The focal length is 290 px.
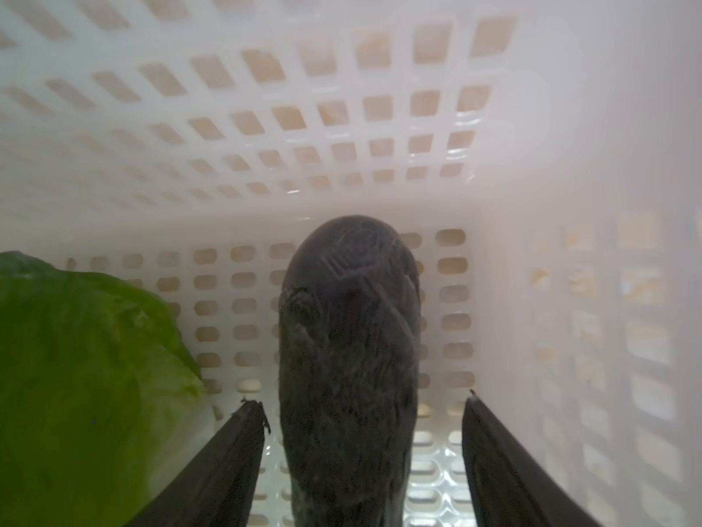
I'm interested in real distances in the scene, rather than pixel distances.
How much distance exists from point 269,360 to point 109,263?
79mm

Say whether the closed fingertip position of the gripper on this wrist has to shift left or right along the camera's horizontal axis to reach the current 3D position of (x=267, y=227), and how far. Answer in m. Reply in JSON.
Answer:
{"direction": "left", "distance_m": 0.035}

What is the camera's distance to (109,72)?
5.9cm

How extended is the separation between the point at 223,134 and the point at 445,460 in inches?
4.95

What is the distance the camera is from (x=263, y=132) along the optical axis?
76 millimetres

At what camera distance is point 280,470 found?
0.394ft

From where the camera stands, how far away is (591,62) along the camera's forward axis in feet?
0.164

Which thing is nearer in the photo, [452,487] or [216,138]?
[216,138]

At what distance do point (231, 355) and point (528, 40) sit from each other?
0.128 meters

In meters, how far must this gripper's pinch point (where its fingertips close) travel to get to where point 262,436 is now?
0.032

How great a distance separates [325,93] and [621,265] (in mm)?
77

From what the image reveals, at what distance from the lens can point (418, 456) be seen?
0.370 feet

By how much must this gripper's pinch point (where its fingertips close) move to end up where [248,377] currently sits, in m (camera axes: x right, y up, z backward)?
(-0.042, 0.005, -0.024)

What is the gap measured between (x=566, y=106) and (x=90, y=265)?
0.569 feet

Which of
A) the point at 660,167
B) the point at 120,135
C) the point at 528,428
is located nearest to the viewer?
the point at 660,167

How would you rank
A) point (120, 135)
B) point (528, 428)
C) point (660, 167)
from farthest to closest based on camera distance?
1. point (528, 428)
2. point (120, 135)
3. point (660, 167)

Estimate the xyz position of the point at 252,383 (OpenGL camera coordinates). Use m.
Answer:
(-0.039, -0.044, -0.120)

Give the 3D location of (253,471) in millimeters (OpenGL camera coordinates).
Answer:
(-29, -59, -93)

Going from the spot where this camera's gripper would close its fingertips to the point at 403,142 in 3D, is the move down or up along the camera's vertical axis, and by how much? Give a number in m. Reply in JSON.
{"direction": "up", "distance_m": 0.078}

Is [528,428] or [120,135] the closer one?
[120,135]

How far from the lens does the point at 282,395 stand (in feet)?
0.253

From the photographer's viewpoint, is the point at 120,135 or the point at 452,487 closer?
the point at 120,135

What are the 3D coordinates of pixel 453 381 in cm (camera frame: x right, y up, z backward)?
(3.8, -4.1, -11.0)

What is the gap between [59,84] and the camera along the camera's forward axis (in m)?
0.061

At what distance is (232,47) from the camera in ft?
0.174

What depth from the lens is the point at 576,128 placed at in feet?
0.204

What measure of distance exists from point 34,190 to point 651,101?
0.553 feet
